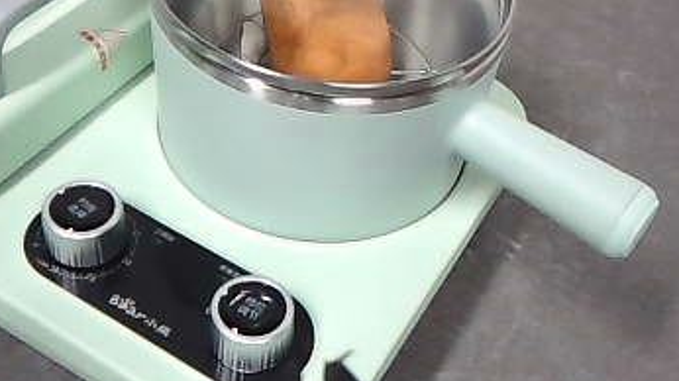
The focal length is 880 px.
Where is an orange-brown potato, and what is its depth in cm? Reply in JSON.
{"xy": [324, 18], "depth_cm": 37.2}
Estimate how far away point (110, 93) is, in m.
0.435
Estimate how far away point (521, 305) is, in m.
0.447
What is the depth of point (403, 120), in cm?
34.8
